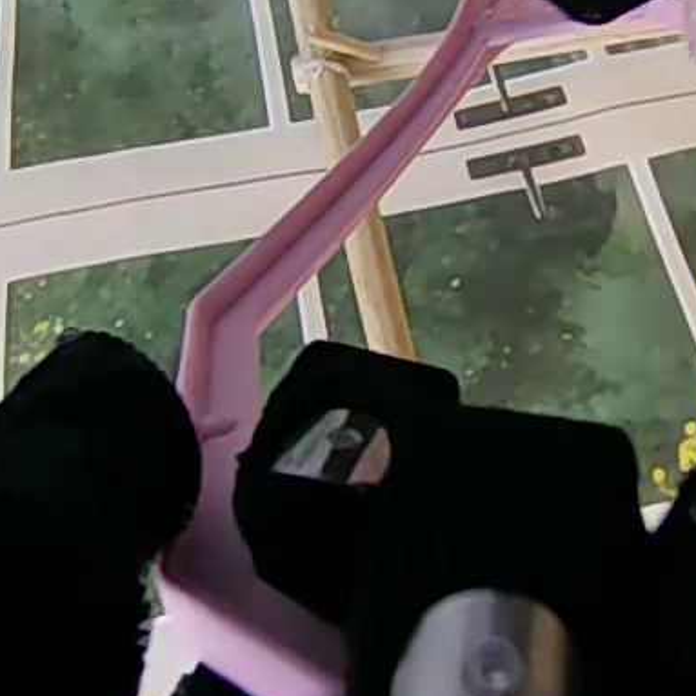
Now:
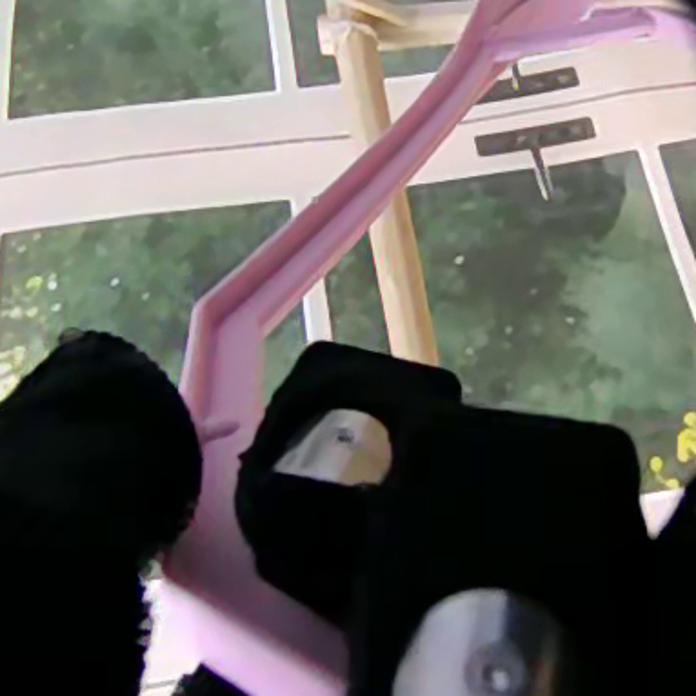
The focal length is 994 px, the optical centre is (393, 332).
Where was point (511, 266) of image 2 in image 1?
[506, 287]
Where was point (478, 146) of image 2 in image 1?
[470, 169]
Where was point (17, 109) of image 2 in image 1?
[19, 159]
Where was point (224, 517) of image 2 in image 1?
on the gripper
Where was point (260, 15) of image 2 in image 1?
[252, 53]
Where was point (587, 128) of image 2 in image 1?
[577, 145]
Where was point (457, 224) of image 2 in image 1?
[451, 247]
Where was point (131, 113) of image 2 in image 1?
[129, 157]
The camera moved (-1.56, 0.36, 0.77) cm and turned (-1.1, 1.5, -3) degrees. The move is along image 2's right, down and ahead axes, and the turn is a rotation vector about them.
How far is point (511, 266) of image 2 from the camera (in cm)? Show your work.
In image 1: (506, 287)
Lens distortion: small
Without the rotation = (506, 287) rotated by (1.1, -1.5, 3) degrees = (483, 273)
Parallax in x = 483 − 511 = -28 px
Pixels from centre = 483 − 393 = 90 px
Depth = (focal length × move right − pixels from centre × move ahead) ÷ parallax = (994 × (-1.56) − 90 × 0.77) ÷ (-28) = (-1550.64 − 69.3) ÷ (-28) = -1619.94 ÷ (-28) = 57.9 cm
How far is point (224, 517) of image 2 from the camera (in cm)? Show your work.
In image 1: it moves with the camera, so can't triangulate
Estimated depth ≈ 9.6 cm
